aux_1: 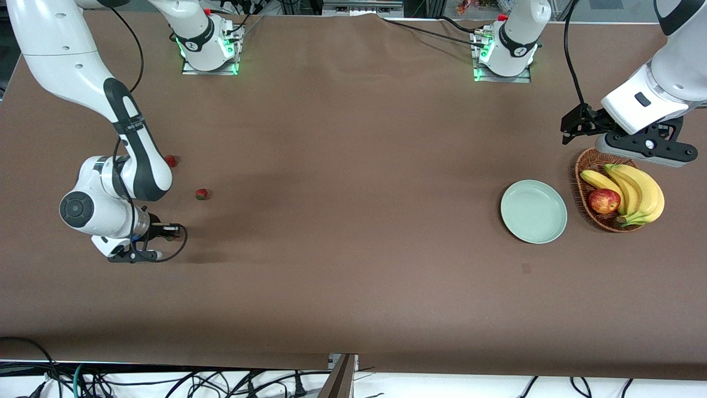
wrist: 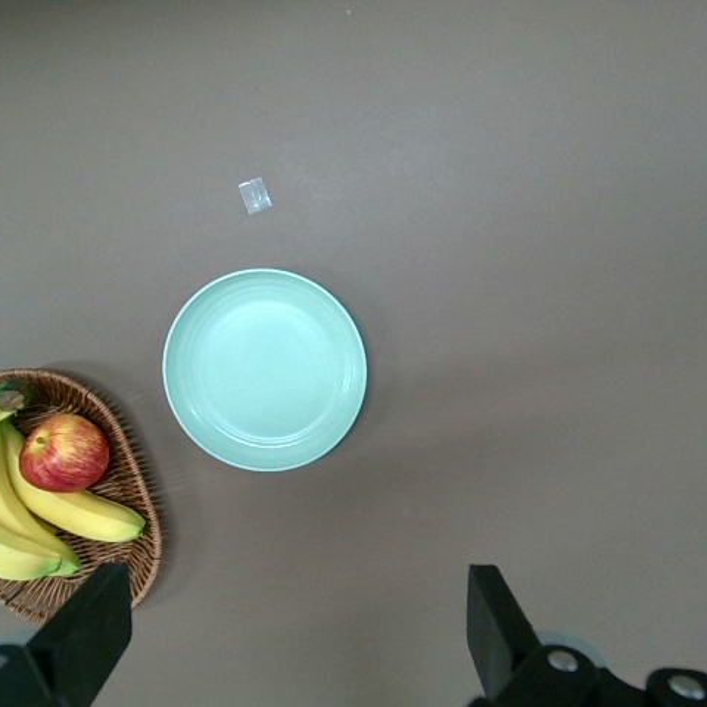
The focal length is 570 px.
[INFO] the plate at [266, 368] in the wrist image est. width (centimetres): 20
